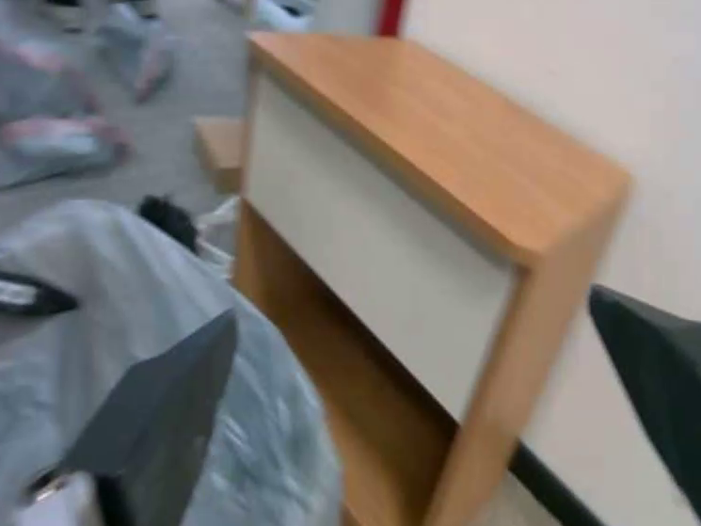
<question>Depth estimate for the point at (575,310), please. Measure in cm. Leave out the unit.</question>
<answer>62.7</answer>
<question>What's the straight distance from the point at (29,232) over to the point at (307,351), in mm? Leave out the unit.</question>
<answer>505</answer>
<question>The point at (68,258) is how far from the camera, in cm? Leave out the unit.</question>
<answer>31.9</answer>
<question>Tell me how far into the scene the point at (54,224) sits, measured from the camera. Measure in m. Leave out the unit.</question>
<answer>0.318</answer>
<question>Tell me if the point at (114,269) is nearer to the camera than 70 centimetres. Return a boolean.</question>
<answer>true</answer>
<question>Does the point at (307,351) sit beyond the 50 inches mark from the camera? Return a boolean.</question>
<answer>false</answer>
